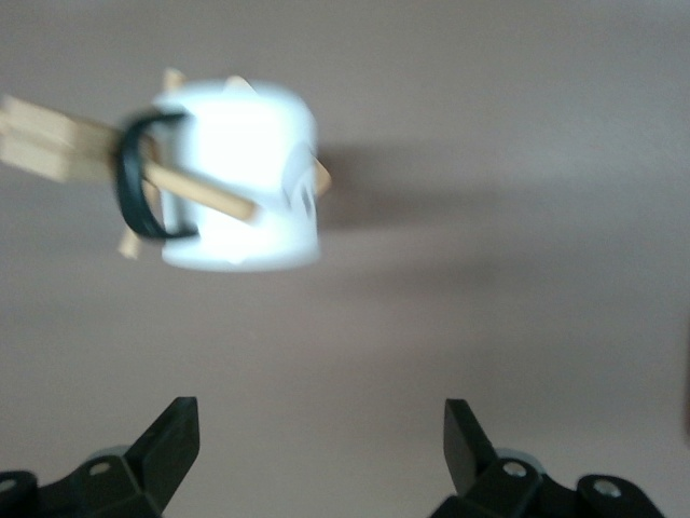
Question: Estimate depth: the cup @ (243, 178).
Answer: 21.4 centimetres.

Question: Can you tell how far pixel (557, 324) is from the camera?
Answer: 53.4 centimetres.

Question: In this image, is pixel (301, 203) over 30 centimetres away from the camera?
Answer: Nope.

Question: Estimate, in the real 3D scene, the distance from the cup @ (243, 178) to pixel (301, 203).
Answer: 3.5 centimetres.

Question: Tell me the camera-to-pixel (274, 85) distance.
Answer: 48.1 centimetres.

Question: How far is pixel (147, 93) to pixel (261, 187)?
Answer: 36.0 centimetres.

